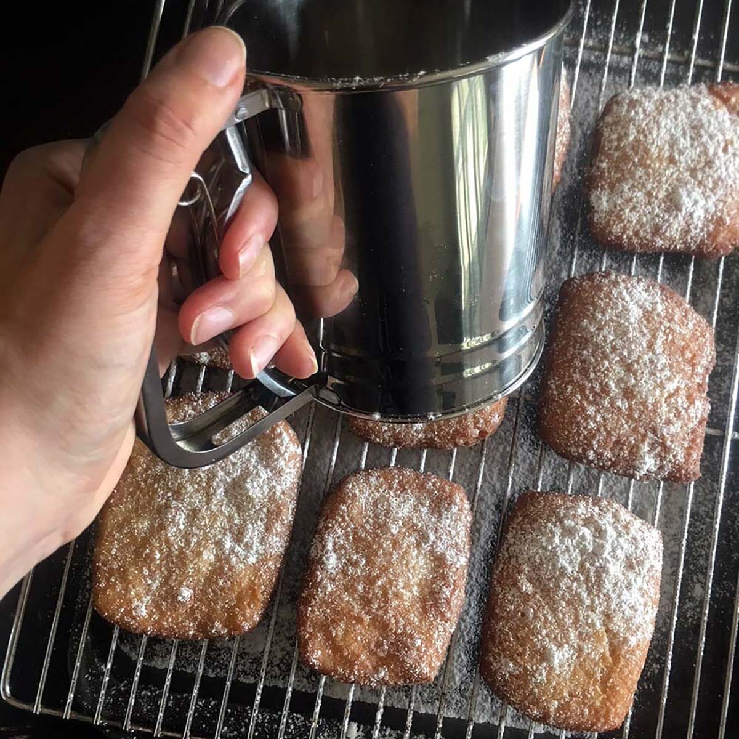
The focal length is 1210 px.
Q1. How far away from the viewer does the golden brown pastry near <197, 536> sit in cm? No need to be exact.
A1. 42 cm

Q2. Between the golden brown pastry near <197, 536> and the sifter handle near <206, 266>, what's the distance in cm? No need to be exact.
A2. 12 cm

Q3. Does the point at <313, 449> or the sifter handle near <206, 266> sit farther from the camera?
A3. the point at <313, 449>

